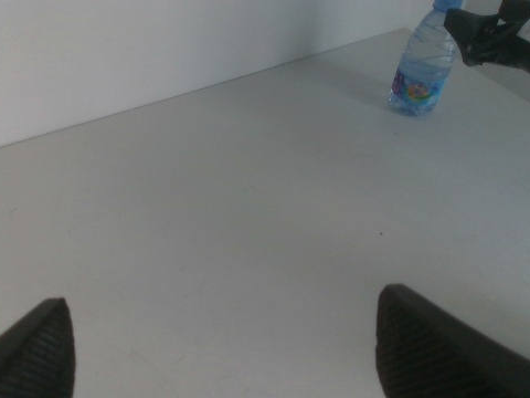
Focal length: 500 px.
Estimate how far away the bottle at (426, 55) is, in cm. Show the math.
Physical size ≈ 6.2 cm
Opposite edges: (405, 48), (451, 63)
Size in pixels = √((451 - 405)² + (63 - 48)²) = 48 px
Distance from the camera = focal length · physical size / size in pixels = 500 · 6.2 / 48 = 64.6 cm
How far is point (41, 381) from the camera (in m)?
0.097
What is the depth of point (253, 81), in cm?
75.8
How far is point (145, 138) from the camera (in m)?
0.663
